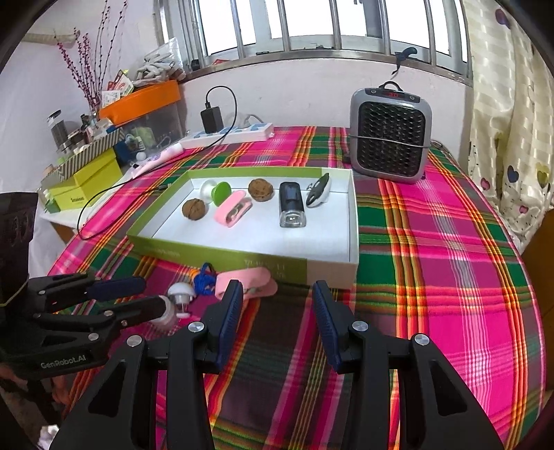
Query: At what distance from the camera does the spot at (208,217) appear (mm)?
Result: 258
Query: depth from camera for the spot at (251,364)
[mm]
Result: 129
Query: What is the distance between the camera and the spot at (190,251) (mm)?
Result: 180
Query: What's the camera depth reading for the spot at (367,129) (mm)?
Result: 240
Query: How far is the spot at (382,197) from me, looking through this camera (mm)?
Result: 251
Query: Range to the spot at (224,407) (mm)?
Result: 105
